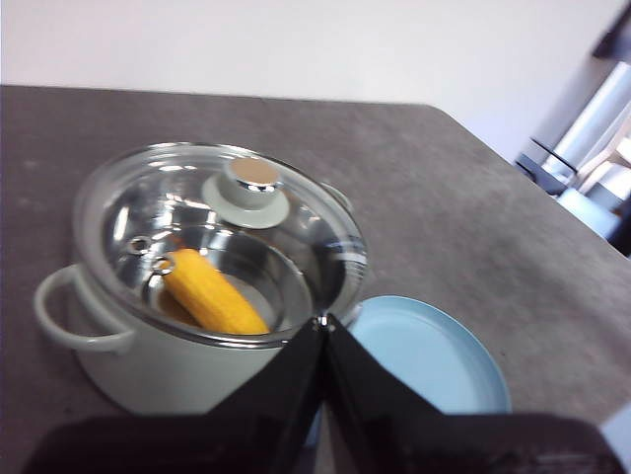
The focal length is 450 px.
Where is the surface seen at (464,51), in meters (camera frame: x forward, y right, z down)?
(1.126, 0.355, -0.465)

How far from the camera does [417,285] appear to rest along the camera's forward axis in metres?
0.612

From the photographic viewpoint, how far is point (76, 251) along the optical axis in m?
0.304

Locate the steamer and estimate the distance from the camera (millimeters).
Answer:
(187, 365), 296 millimeters

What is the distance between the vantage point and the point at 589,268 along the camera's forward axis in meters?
0.804

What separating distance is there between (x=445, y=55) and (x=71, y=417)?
42.17 inches

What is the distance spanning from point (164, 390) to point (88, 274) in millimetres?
96

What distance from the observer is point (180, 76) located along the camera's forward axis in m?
0.790

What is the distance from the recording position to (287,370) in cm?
9.4

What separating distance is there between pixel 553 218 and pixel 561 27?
70.5 cm

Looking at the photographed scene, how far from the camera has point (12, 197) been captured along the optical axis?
49.7cm

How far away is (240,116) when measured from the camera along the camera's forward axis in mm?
804

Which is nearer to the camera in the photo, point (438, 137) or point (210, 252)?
point (210, 252)

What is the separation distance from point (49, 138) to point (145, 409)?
1.405ft

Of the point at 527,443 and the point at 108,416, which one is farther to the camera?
the point at 108,416

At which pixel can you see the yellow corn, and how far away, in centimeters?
[213,294], 37.5 centimeters

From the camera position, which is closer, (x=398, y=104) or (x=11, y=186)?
(x=11, y=186)

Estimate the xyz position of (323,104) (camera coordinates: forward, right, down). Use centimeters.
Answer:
(96.8, 0.2, -28.8)

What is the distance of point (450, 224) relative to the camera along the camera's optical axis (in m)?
0.760
